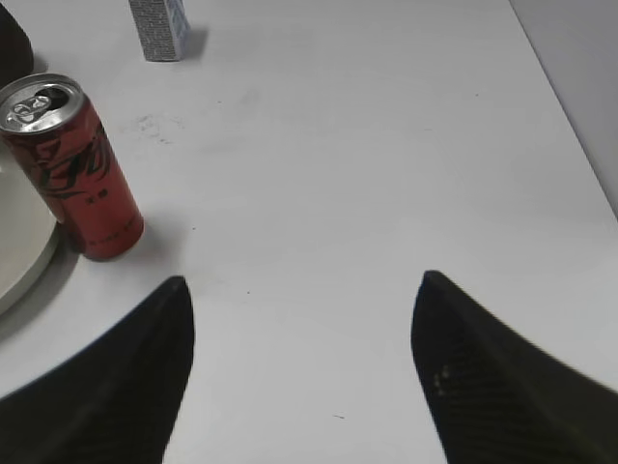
If I'm looking through this camera, how far away is the spot at pixel (309, 63), in m? Round it. 0.57 metres
Quick one: depth of the spot at pixel (216, 224), in m? Round it. 0.43 metres
Which is closest to the camera between the spot at pixel (387, 181) and the spot at pixel (394, 36)? The spot at pixel (387, 181)
For the spot at pixel (38, 360) and the spot at pixel (531, 190), which is farther from the camera? The spot at pixel (531, 190)
